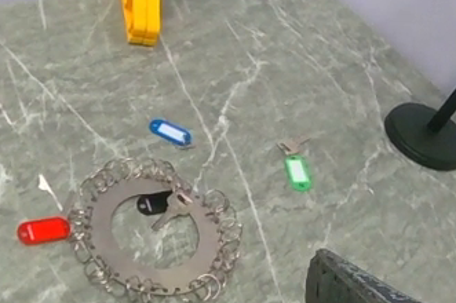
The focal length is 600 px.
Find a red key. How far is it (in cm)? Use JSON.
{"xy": [46, 230], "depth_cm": 53.4}
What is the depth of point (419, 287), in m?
0.601
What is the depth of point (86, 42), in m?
0.731
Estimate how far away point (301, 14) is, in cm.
89.3
